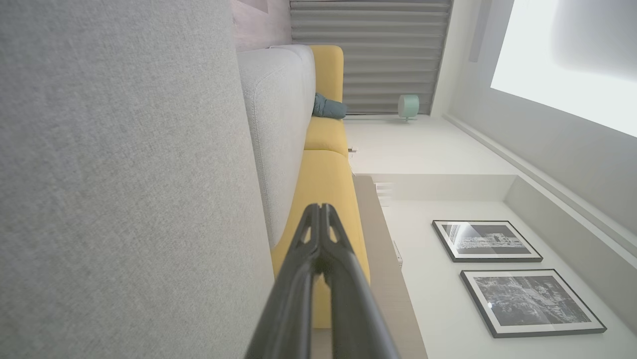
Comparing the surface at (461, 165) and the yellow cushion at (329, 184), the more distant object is the surface at (461, 165).
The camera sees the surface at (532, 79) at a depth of 2.1 m.
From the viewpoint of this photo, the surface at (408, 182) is 2.2 m away.
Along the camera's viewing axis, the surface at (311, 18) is 3.1 m out.
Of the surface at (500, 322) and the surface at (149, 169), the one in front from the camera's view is the surface at (149, 169).
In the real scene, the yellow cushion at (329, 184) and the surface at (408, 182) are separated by 1.1 m, point to point.
